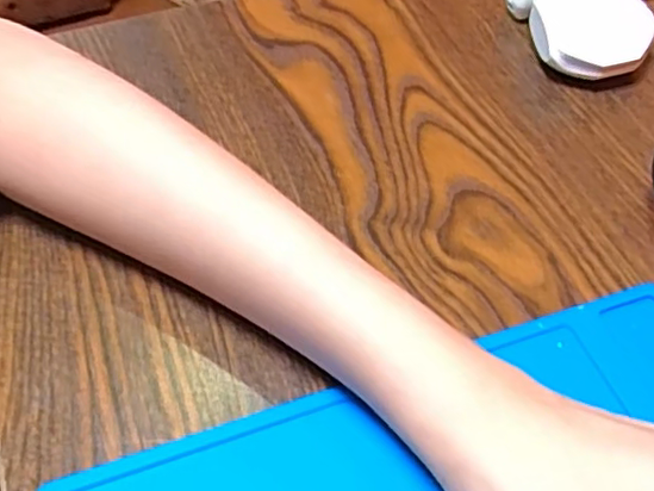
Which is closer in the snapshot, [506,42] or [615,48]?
[615,48]

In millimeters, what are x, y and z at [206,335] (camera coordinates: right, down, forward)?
(-43, 33, 264)

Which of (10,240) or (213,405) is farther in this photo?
(10,240)

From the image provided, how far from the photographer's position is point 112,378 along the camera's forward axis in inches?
10.02

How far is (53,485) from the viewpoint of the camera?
0.23m

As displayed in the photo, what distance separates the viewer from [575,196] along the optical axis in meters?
0.30

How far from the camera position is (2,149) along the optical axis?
0.27 m

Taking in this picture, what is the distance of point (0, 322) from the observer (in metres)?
0.27

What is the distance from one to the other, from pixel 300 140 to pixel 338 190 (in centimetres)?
3.6

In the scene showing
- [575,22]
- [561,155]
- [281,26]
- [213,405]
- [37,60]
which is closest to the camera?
[213,405]

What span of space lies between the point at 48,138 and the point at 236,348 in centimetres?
9.8

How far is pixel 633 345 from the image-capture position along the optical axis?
10.00 inches

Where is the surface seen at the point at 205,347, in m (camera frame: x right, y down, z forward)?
(-0.043, 0.037, 0.260)

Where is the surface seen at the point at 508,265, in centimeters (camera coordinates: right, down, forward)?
(7.1, 0.8, 28.1)

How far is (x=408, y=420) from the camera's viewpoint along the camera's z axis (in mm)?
197

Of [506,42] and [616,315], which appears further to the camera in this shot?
[506,42]

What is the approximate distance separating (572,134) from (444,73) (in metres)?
0.07

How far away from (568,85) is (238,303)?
8.14 inches

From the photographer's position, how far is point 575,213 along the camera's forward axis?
0.30 metres

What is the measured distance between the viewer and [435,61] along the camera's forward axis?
37.0 cm

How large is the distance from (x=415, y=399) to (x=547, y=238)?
0.405 feet

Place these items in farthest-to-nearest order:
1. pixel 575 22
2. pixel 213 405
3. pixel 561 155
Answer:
pixel 575 22
pixel 561 155
pixel 213 405

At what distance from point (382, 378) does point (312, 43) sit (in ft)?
0.75
